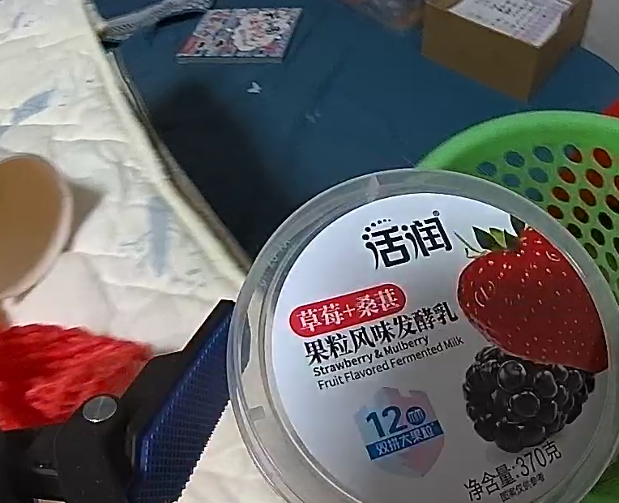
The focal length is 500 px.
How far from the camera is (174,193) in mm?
260

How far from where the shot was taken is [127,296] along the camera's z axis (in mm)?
225

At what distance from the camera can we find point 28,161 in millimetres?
211

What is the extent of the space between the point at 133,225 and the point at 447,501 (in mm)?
207

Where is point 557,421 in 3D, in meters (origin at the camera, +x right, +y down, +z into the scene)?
(0.047, 0.036, 0.088)

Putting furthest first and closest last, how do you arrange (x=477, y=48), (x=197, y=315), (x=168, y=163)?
(x=477, y=48) > (x=168, y=163) > (x=197, y=315)

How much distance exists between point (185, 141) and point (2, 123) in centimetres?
42.6

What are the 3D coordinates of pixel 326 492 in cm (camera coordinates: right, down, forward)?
(0.1, 4.5, 8.7)

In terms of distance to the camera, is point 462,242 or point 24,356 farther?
point 24,356

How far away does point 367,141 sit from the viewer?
2.248 ft

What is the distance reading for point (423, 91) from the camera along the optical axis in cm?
72.9

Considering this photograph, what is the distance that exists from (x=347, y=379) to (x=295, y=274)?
0.078 feet

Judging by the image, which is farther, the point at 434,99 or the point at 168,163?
the point at 434,99

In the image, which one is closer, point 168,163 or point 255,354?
point 255,354

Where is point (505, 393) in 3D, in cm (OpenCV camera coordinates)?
(3.7, 2.9, 9.1)

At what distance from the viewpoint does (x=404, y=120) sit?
69.8cm

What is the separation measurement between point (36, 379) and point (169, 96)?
0.71m

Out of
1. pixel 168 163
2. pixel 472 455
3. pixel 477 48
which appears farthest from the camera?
pixel 477 48

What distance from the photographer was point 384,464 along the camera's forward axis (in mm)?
87

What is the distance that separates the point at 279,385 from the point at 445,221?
0.165ft

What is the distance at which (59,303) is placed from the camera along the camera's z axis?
228 mm

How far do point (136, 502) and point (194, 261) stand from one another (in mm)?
167

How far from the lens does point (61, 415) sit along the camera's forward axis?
15.9 centimetres
